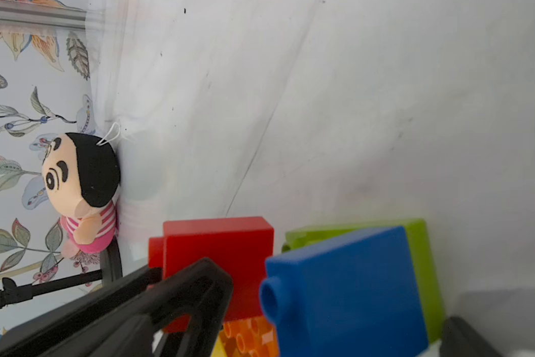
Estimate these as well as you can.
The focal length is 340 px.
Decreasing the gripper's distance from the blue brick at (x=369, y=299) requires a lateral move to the right.
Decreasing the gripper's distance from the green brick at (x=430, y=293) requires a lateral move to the right.
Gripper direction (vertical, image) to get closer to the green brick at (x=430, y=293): up.
